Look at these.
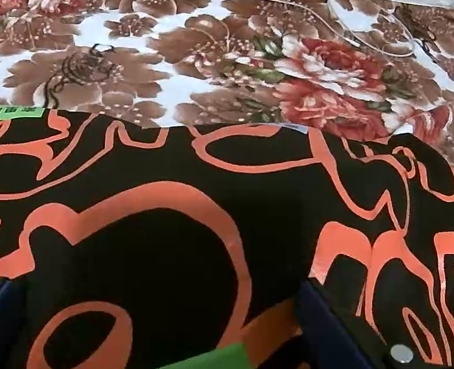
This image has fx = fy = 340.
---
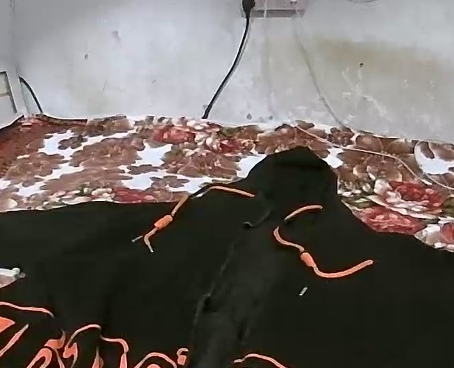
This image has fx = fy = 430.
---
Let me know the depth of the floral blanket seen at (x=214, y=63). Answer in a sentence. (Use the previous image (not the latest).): The floral blanket seen at (x=214, y=63) has a depth from the camera of 43.5 centimeters.
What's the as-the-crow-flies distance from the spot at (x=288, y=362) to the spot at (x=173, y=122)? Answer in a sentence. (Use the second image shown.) The spot at (x=288, y=362) and the spot at (x=173, y=122) sit about 98.8 centimeters from each other.
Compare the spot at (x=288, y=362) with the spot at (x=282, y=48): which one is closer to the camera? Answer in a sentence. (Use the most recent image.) For the spot at (x=288, y=362) versus the spot at (x=282, y=48), closer to the camera is the spot at (x=288, y=362).
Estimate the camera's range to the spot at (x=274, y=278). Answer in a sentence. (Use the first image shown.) The camera sees the spot at (x=274, y=278) at a depth of 12.3 centimeters.
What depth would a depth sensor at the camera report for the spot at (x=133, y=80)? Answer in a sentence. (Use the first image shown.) Relative to the camera, the spot at (x=133, y=80) sits at a depth of 36.8 centimeters.
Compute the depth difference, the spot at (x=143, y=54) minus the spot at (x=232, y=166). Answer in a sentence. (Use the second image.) The depth offset of the spot at (x=143, y=54) relative to the spot at (x=232, y=166) is 25.7 centimeters.
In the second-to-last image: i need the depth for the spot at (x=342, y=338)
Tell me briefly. The spot at (x=342, y=338) is at a depth of 8.5 centimeters.
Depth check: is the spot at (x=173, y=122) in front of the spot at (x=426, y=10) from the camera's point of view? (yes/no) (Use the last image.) No
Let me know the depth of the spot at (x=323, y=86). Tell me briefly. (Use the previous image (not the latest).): The camera depth at the spot at (x=323, y=86) is 42.3 centimeters.
